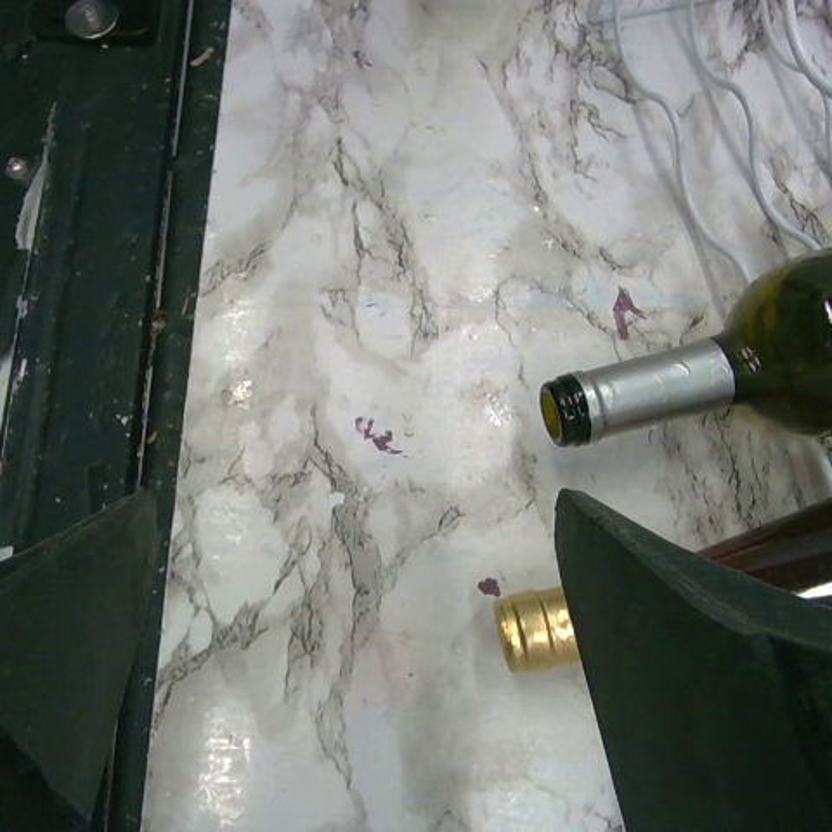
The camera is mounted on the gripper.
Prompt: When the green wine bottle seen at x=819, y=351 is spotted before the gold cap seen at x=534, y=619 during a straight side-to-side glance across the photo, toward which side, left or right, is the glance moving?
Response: left

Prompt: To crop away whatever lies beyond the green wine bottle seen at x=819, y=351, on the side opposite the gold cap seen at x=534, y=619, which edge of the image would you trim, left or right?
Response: right

